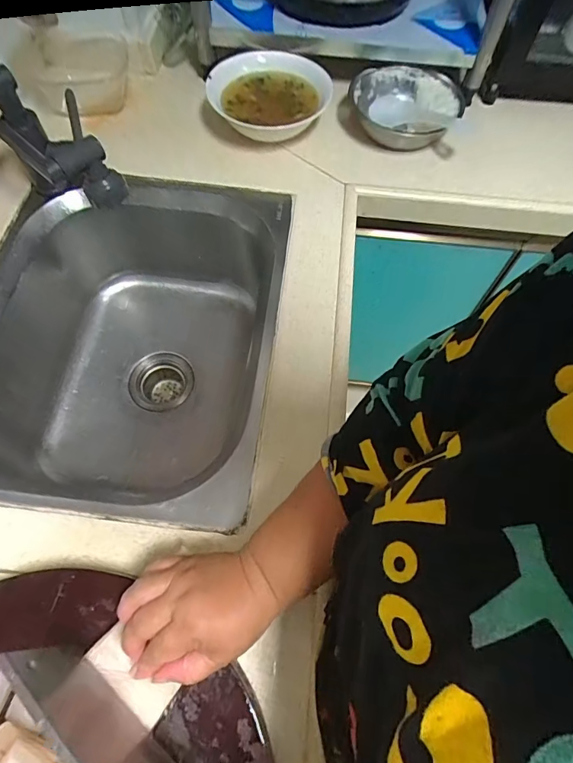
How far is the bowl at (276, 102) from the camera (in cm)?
71.5
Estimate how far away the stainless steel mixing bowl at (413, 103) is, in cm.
72.6
